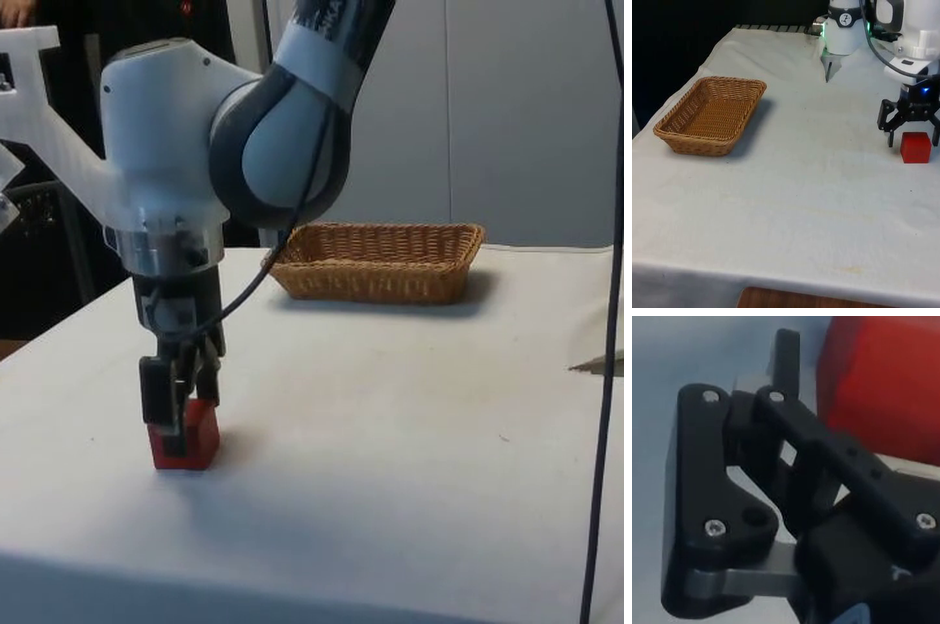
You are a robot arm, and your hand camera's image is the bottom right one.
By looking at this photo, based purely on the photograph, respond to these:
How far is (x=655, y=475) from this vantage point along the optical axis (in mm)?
308

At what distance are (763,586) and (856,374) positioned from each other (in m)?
0.084

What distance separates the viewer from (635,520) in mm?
325

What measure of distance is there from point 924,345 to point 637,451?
0.474 ft

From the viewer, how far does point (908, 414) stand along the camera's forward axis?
0.717 ft

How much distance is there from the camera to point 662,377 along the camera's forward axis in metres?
0.279

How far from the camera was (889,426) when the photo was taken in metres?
0.223

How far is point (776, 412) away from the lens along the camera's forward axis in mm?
179

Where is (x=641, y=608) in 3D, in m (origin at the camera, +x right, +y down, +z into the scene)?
(-0.073, 0.070, 0.361)

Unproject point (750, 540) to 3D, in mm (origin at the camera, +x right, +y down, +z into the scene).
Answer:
(-7, 14, 145)

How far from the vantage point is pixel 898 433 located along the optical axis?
0.225 meters

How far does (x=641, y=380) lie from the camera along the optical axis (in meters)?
0.279

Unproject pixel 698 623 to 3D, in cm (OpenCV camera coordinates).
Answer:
(-4.5, 7.9, 36.8)

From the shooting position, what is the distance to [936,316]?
21.0 centimetres

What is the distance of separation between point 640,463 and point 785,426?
142 millimetres

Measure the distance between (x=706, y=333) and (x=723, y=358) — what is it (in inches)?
0.46
